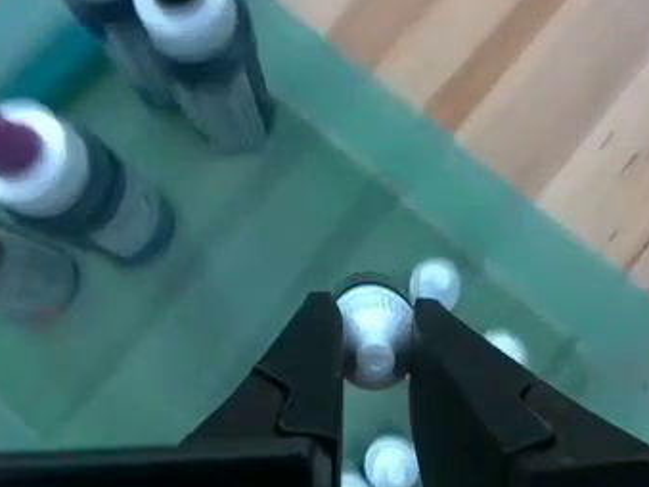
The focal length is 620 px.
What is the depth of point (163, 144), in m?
0.266
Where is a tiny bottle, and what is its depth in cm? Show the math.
Position in the image: (48, 171)
Edges: (30, 226), (85, 131)
Span in pixels = √((85 − 30)² + (226 − 131)²) = 110 px
Actual span ≈ 3.1 cm
Depth = focal length × actual span / span in pixels = 620 × 3.1 / 110 = 17.5 cm
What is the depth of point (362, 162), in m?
0.263
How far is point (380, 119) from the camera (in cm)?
26.6
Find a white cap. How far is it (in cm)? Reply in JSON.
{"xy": [393, 468], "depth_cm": 19.5}
